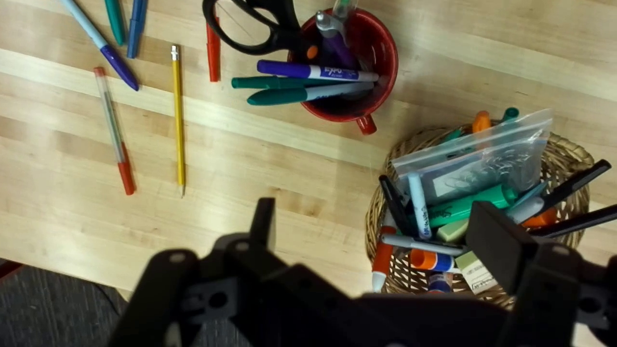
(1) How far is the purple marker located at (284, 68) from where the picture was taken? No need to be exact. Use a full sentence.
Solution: In camera coordinates, the purple marker located at (284, 68) has a depth of 27 cm.
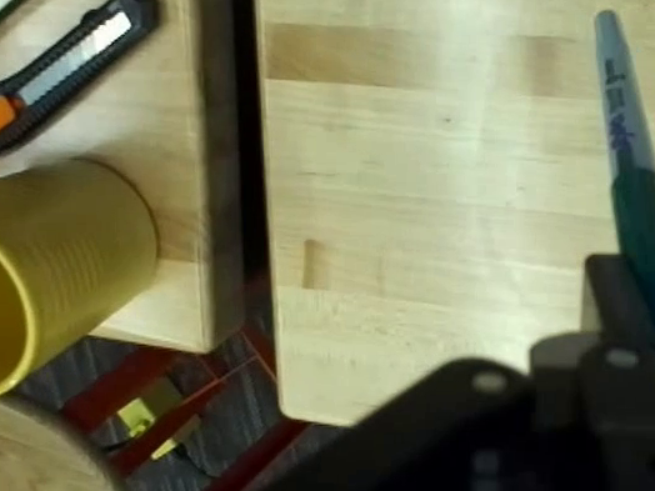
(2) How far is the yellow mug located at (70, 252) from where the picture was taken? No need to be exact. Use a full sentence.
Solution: In camera coordinates, the yellow mug located at (70, 252) has a depth of 43 cm.
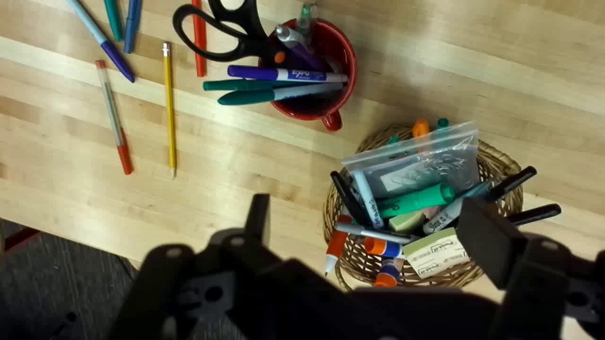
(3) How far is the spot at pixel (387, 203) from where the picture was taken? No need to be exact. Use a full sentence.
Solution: In camera coordinates, the spot at pixel (387, 203) has a depth of 32 cm.
